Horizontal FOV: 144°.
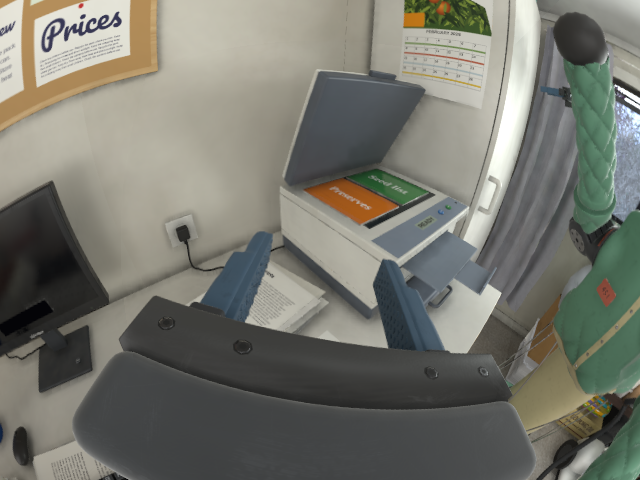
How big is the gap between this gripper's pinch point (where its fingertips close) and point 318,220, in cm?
45.9

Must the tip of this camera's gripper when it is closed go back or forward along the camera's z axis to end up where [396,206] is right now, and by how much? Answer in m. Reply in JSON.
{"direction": "forward", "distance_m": 0.466}

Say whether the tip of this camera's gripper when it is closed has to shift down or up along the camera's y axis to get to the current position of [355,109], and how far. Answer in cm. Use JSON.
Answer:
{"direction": "up", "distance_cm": 31.9}

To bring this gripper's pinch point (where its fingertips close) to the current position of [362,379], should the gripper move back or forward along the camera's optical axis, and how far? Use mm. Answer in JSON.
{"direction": "back", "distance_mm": 98}

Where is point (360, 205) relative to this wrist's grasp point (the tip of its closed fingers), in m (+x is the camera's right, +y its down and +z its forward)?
(0.096, -0.097, 0.459)

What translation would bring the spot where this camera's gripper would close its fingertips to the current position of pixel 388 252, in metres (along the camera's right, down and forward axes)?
(0.129, 0.012, 0.324)

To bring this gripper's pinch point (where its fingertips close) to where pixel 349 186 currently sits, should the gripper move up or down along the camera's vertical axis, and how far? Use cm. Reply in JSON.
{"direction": "up", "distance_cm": 16.3}

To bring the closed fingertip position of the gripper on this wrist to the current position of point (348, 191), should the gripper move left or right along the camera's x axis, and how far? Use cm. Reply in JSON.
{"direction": "right", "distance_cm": 7.4}

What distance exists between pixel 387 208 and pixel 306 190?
21.8 cm

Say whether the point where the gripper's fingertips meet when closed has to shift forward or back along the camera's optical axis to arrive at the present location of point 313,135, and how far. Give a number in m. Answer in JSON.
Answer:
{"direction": "forward", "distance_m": 0.388}

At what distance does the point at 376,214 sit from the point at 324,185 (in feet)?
0.63

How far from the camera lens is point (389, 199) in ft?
2.16

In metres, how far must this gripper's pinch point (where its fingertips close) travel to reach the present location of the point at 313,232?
0.49

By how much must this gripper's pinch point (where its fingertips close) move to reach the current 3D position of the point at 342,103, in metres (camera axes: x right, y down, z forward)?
(0.046, -0.310, 0.346)

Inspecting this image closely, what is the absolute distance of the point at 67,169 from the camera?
0.36 meters

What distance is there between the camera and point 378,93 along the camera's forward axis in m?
0.53

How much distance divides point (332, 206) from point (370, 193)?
0.14 metres

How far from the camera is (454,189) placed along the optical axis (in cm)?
72.2

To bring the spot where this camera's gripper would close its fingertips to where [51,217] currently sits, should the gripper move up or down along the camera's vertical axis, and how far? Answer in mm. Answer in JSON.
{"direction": "up", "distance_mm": 54}

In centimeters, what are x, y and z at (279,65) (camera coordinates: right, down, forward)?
(-11.4, -49.0, 59.0)
